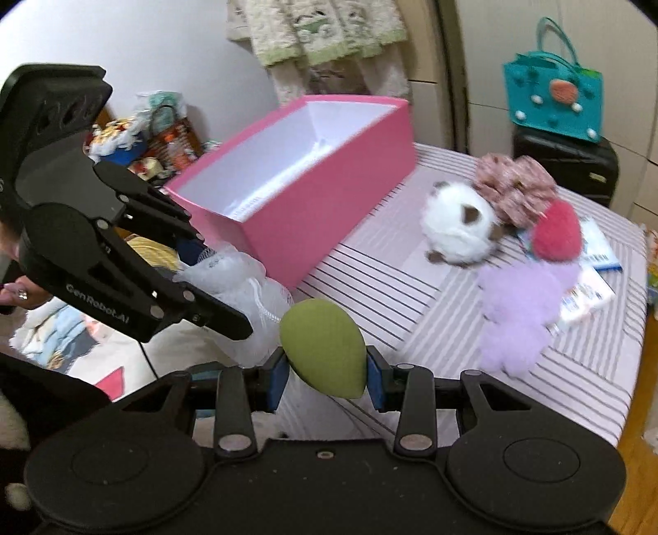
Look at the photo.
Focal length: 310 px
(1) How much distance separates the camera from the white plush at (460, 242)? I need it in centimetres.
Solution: About 25.4 centimetres from the camera.
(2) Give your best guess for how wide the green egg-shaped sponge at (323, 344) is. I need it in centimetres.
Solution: It's about 3.5 centimetres across.
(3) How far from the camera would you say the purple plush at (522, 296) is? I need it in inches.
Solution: Approximately 8.0 inches.
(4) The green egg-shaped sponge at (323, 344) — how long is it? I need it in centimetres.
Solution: Estimated 5.1 centimetres.
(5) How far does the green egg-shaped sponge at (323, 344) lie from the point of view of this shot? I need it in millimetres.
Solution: Roughly 136 millimetres from the viewpoint.
